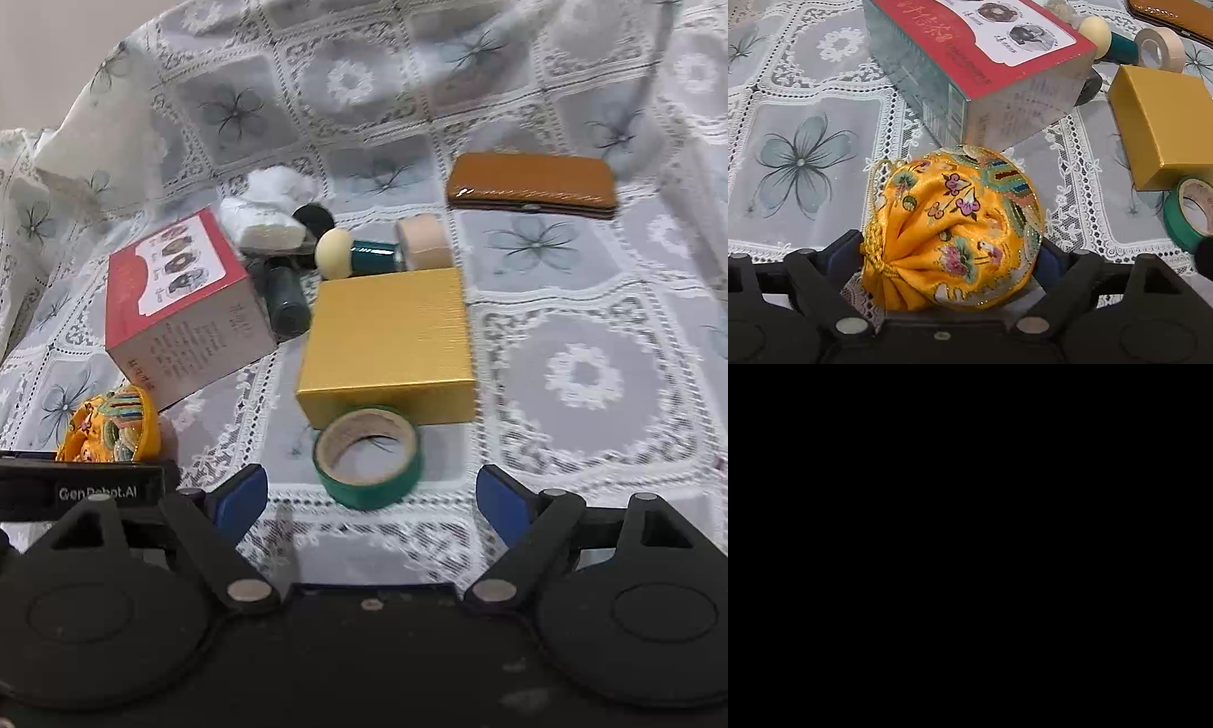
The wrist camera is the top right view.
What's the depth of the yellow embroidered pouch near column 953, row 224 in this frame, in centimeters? approximately 10.9 centimetres
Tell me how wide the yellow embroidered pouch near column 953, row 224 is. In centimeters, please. approximately 6.8 centimetres
